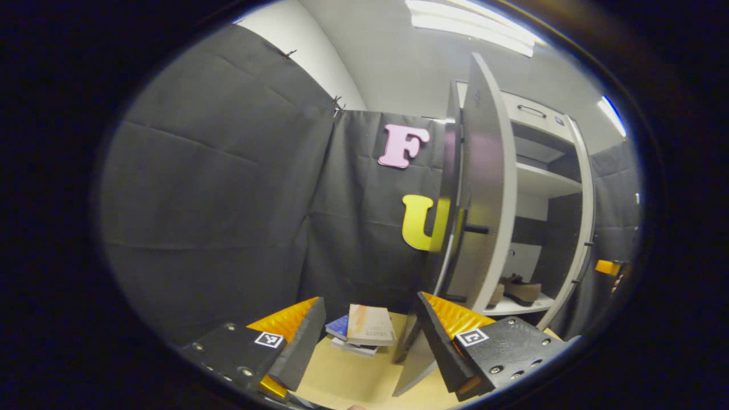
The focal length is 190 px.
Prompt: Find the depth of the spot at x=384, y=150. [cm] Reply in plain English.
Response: Its depth is about 119 cm.

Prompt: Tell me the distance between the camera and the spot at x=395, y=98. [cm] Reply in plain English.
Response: Its depth is about 247 cm.

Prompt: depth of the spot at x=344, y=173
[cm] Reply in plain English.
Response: Around 119 cm.

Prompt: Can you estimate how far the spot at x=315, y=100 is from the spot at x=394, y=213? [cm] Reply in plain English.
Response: roughly 102 cm

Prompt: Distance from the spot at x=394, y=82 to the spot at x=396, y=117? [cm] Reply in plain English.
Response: Straight line: 161 cm.

